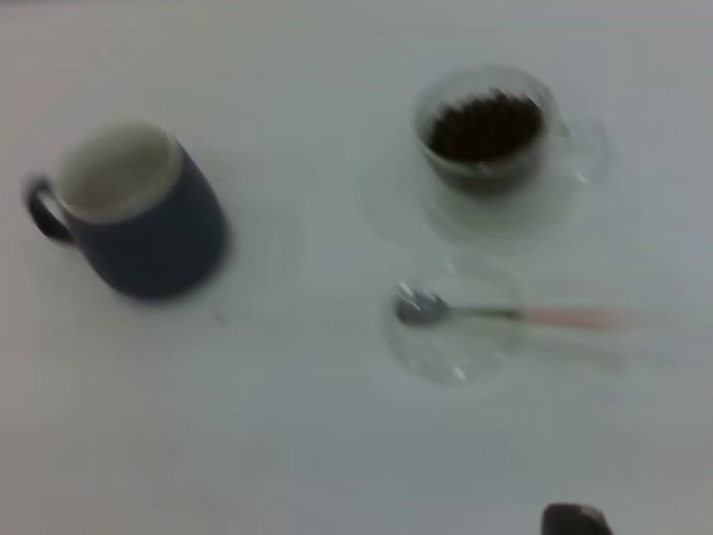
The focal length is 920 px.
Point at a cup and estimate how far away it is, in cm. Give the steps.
Pixel: (130, 200)
Edges: (79, 145), (186, 289)
Span in pixels = sqrt((186 - 79)^2 + (289 - 145)^2) = 179 px
Real span ≈ 10.8 cm
Depth = focal length * real span / span in pixels = 920 * 10.8 / 179 = 55.5 cm
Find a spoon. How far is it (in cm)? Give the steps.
Pixel: (418, 307)
Edges: (393, 303), (612, 330)
Span in pixels = sqrt((612 - 393)^2 + (330 - 303)^2) = 221 px
Real span ≈ 13.2 cm
Depth = focal length * real span / span in pixels = 920 * 13.2 / 221 = 55.0 cm
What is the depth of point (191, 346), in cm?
57.3
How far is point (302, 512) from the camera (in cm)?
50.6
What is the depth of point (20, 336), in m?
0.595
